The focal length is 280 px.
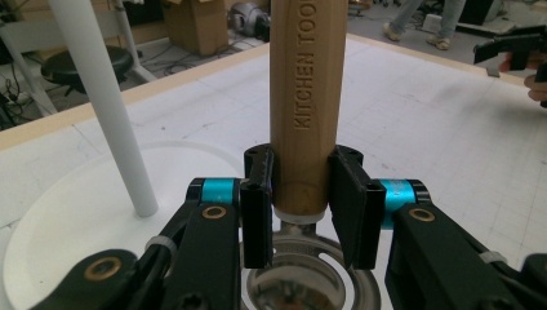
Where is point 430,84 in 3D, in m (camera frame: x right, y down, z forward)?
(0.284, -0.125, 0.500)

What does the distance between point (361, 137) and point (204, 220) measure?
1.085ft

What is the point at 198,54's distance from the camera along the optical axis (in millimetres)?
2169

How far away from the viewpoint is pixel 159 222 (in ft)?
0.772

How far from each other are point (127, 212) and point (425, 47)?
284.7 cm

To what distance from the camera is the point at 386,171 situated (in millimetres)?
315

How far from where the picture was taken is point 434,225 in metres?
0.065

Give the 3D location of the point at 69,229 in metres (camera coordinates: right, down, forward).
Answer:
(-0.167, 0.062, 0.227)

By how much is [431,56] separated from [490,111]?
0.930 ft

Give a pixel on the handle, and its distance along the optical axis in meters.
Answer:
[303, 97], 0.090 meters

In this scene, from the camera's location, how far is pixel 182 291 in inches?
1.84

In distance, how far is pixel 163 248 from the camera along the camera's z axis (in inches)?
2.51

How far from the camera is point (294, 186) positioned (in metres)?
0.099

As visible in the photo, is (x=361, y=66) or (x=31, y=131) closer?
(x=31, y=131)

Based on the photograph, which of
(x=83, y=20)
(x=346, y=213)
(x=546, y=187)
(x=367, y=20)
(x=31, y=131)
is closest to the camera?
(x=346, y=213)

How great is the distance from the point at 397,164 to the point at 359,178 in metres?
0.274

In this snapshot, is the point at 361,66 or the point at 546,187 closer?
the point at 546,187

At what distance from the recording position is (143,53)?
219.4 cm
